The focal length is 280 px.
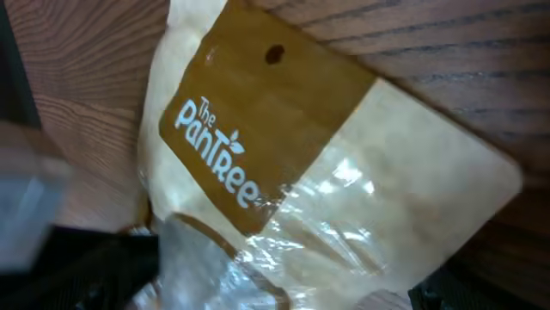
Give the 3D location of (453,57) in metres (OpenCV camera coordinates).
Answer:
(0.049, -0.026, 0.075)

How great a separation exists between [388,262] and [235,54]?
0.09m

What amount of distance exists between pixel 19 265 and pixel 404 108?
15.6 cm

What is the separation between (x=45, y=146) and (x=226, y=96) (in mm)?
69

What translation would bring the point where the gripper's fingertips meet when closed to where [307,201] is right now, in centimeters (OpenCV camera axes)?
(1.2, -1.9, 0.2)

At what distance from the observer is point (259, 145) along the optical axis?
0.347 ft

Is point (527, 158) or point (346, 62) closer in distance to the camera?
point (527, 158)

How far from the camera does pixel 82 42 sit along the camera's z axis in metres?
0.23

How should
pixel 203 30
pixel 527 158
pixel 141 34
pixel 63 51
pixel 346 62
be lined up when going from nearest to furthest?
1. pixel 527 158
2. pixel 346 62
3. pixel 203 30
4. pixel 141 34
5. pixel 63 51

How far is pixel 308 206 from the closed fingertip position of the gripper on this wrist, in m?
0.02

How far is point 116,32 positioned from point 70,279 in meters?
0.17

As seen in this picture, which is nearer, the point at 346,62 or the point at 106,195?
the point at 346,62

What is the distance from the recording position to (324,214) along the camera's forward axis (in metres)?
0.09

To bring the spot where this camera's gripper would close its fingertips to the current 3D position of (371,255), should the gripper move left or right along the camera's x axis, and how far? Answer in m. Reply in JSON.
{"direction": "right", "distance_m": 0.032}

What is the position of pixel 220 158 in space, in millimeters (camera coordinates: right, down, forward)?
(-21, 2, 115)

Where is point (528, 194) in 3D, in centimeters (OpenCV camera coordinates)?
(6.7, 1.1, 7.3)

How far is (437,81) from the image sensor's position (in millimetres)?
79

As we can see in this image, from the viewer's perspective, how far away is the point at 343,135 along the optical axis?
9.1cm

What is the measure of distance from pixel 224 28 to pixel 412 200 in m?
0.10

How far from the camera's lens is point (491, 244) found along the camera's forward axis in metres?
0.08

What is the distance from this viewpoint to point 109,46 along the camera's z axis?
0.20m

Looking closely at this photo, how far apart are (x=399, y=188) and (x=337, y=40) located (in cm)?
5.2

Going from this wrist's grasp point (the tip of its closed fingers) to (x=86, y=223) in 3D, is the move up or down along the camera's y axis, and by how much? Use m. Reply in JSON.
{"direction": "down", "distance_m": 0.057}

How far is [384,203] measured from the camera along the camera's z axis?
0.09 meters

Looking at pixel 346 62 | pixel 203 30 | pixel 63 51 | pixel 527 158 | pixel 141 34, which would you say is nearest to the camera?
pixel 527 158

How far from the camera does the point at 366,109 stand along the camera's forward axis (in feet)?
0.29

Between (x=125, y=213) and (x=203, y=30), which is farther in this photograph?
(x=125, y=213)
